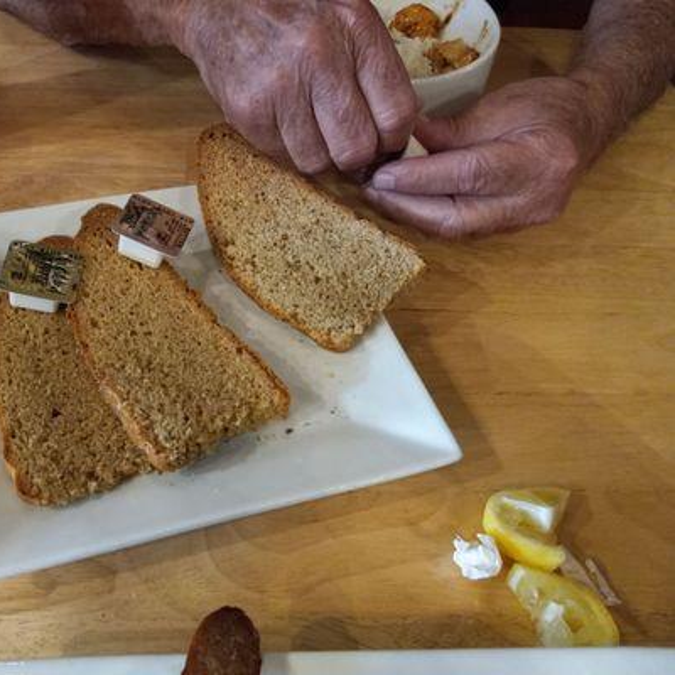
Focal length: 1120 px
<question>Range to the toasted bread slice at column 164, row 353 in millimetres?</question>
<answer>~606 mm</answer>
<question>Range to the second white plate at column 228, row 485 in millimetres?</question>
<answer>~552 mm</answer>
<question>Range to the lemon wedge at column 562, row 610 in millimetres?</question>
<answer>~527 mm</answer>
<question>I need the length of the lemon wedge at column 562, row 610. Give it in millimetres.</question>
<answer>~61 mm</answer>
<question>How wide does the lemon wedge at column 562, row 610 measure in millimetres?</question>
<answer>~33 mm</answer>
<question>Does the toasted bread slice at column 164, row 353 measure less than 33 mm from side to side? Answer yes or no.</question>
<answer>no</answer>
